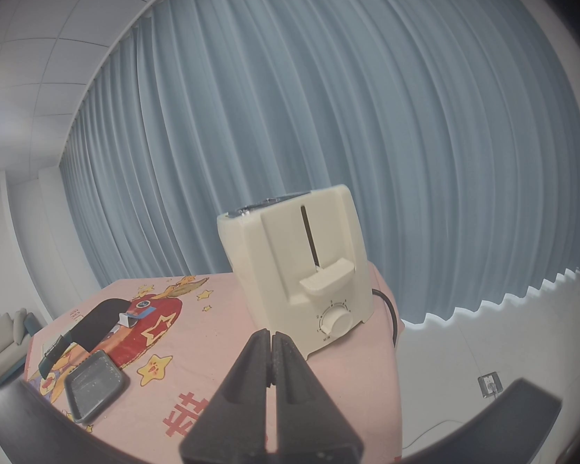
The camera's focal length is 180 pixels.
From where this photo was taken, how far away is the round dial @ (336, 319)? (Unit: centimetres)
16.1 cm.
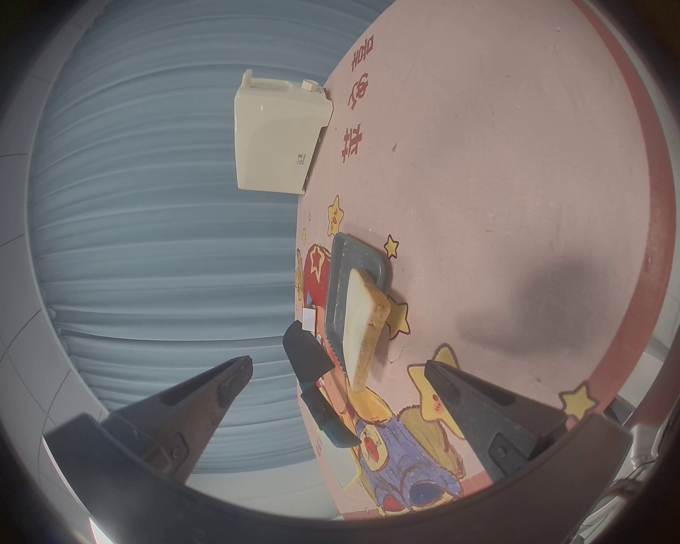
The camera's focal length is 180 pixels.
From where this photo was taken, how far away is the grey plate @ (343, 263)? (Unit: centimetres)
22.7 cm.
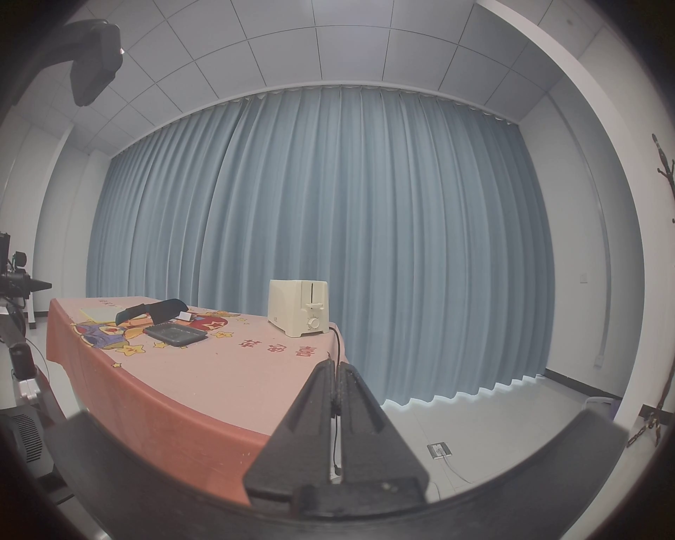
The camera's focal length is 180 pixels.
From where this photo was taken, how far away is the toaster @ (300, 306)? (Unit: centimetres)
50.0 cm.
